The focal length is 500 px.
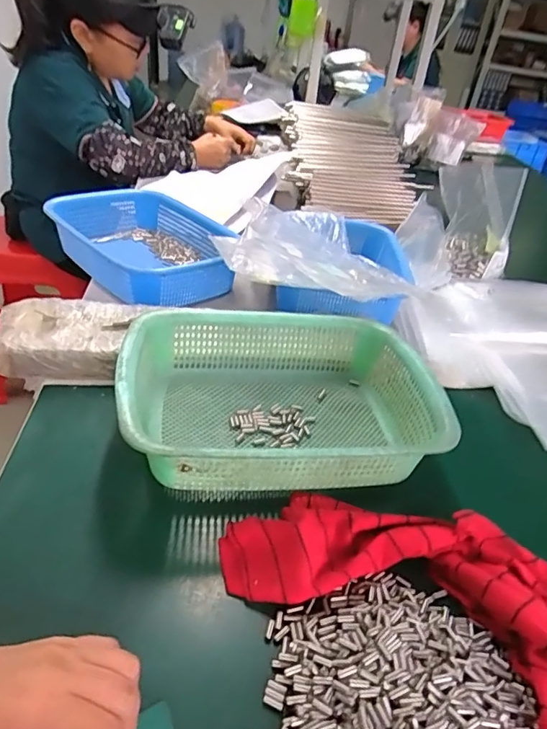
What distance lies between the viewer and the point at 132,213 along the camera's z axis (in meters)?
0.848

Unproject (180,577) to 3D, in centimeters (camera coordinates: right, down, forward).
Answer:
(-8.1, 18.6, 42.4)

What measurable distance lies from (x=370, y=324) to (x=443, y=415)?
15.8 centimetres

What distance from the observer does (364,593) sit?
37.0 cm

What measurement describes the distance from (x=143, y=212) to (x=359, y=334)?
47.3cm

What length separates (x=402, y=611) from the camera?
0.353 metres

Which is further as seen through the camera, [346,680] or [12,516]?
[12,516]

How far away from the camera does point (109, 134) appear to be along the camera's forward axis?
1071 millimetres

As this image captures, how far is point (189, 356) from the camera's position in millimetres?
552

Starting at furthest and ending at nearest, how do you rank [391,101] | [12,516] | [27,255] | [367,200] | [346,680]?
[391,101], [27,255], [367,200], [12,516], [346,680]

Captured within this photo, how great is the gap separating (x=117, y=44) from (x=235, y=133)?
40.3 cm

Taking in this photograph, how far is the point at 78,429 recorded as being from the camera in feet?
1.589

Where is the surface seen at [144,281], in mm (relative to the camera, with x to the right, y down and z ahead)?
(-161, -102, 637)

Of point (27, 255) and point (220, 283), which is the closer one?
point (220, 283)

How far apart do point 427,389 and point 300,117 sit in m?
1.022

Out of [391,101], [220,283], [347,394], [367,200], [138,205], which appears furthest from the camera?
[391,101]

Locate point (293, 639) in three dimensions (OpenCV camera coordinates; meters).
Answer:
(0.014, 0.193, 0.336)

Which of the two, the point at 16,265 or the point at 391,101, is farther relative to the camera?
the point at 391,101

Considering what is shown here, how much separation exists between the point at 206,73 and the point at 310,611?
6.353 feet

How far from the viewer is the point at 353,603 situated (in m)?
0.363

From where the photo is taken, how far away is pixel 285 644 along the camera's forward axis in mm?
331

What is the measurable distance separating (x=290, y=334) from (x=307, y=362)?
40 millimetres

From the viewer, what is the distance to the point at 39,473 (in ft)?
1.431
